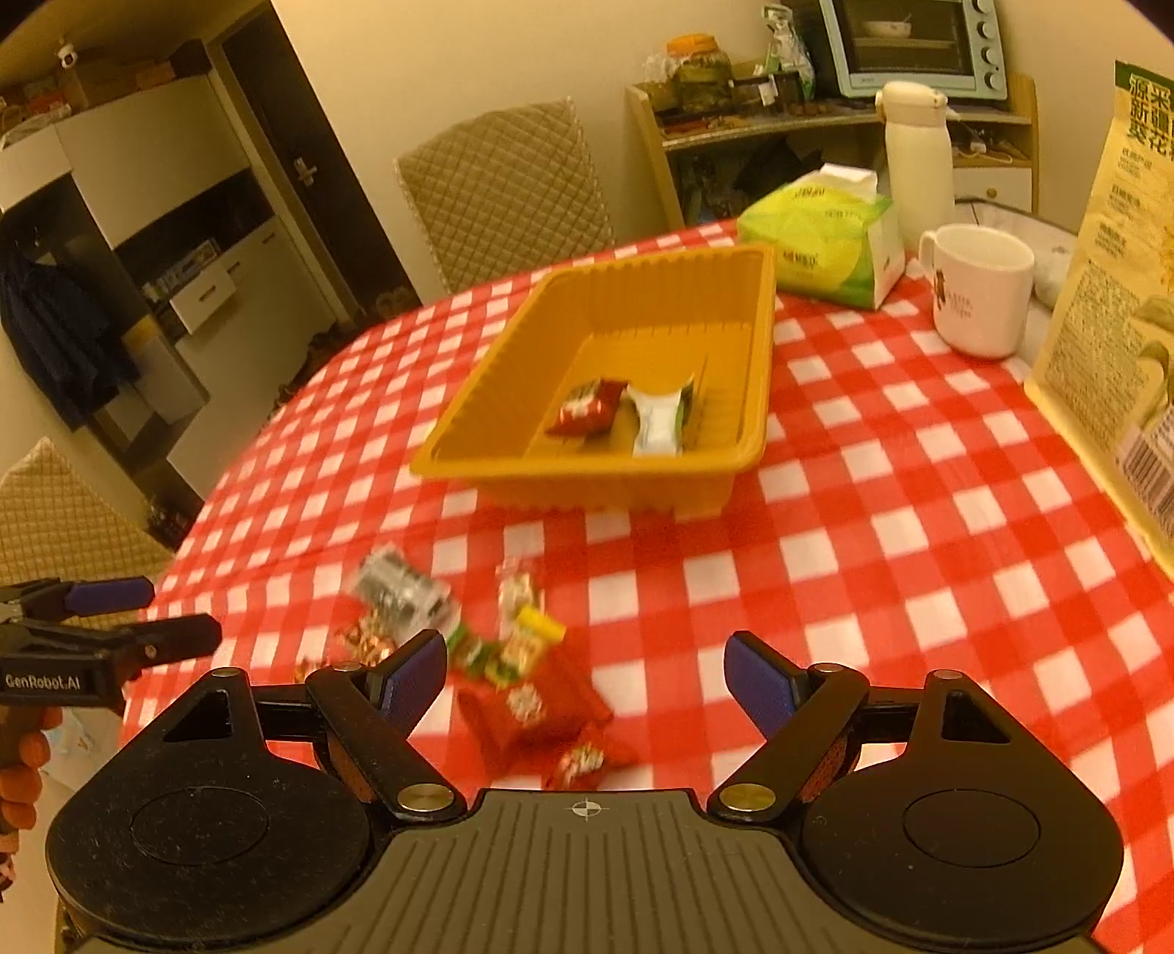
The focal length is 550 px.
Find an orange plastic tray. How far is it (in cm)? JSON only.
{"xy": [650, 323], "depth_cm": 48.1}
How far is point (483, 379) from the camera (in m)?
0.392
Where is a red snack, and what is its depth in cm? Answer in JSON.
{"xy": [588, 409], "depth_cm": 37.5}
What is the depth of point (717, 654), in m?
0.264
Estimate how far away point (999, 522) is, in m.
0.249
